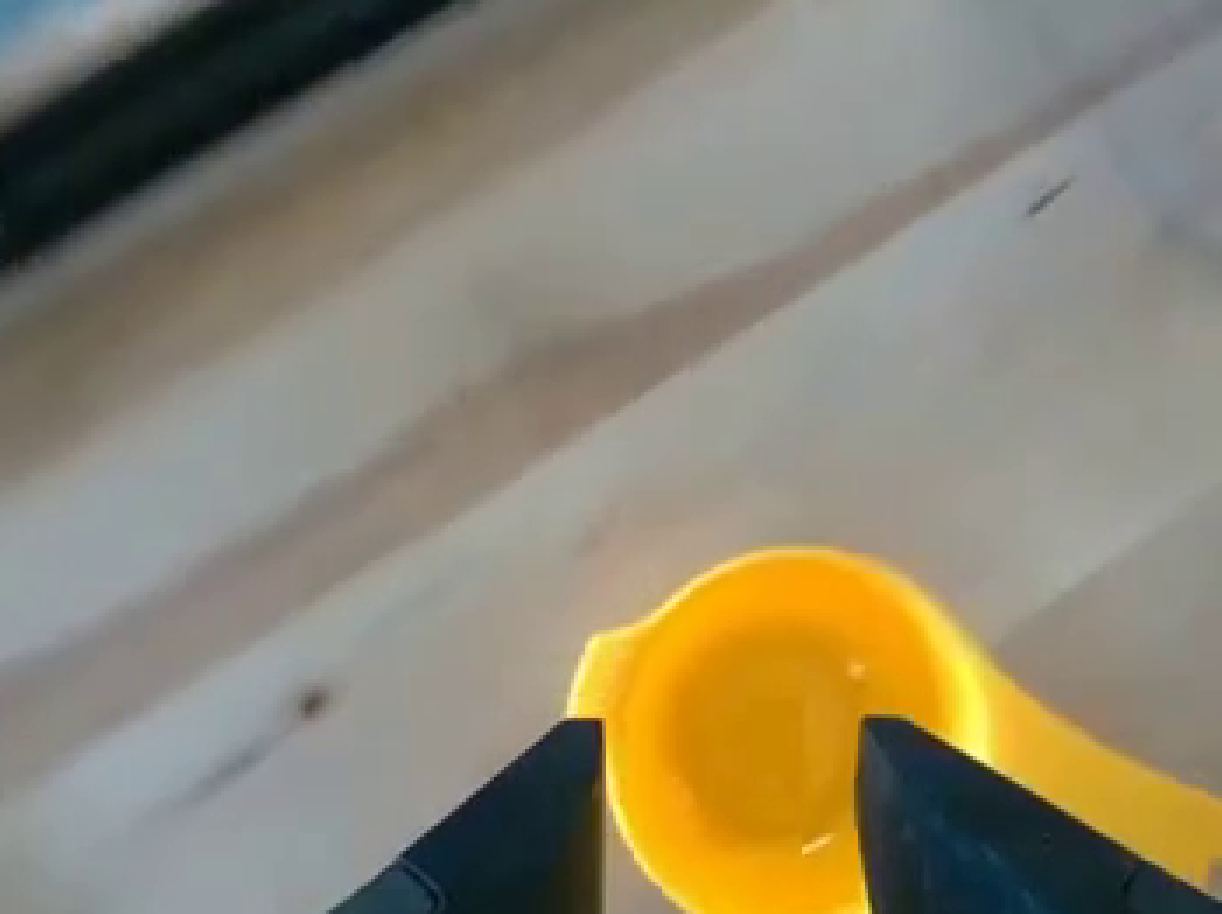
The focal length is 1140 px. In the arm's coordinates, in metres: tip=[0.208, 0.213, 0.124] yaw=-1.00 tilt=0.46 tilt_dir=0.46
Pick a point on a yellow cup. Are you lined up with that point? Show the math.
Yellow cup: at (786, 779)
Going straight down, the gripper lands at: (666, 741)
Offset right in the image ≈ 0.027 m
Offset up in the image ≈ -0.009 m
Image right, in the arm's axes = (cos(yaw), sin(yaw)) = (cos(-1.00), sin(-1.00)) = (0.540, -0.841)
Image up, in the arm's axes = (-sin(yaw), cos(yaw)) = (0.841, 0.540)
Move = offset right × image right + offset up × image up = 0.027 × (0.540, -0.841) + (-0.009) × (0.841, 0.540) = (0.007, -0.028) m
Target = tip + move = (0.208, 0.213) + (0.007, -0.028) = (0.215, 0.185) m
Distance to move = √(0.007² + (-0.028)²) = 0.029 m
Lined up (within 0.02 m)? 0.029 ≥ 0.02, so no
